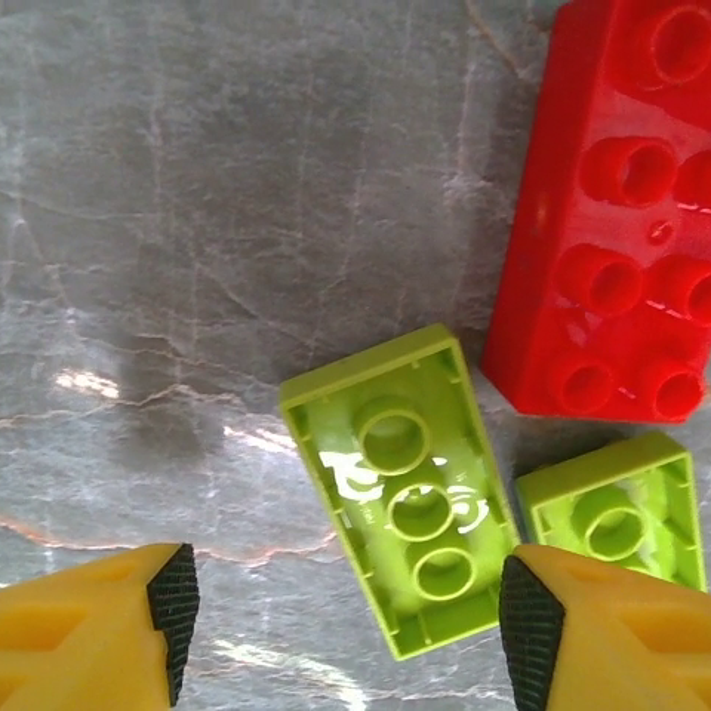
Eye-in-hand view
> Is the shorter green lego at 615,519 at a distance of at most 10 centimetres from the gripper's fingertips, in a straight line?
yes
> Is the upturned long lime green lego at 416,489 within 3 centimetres of the line the gripper points along?
yes
> Does the red lego at 645,208 lie to the left of the gripper?
no
> Please state whether the red lego at 645,208 is down or up from the shorter green lego at 615,519 in the image frame.
up
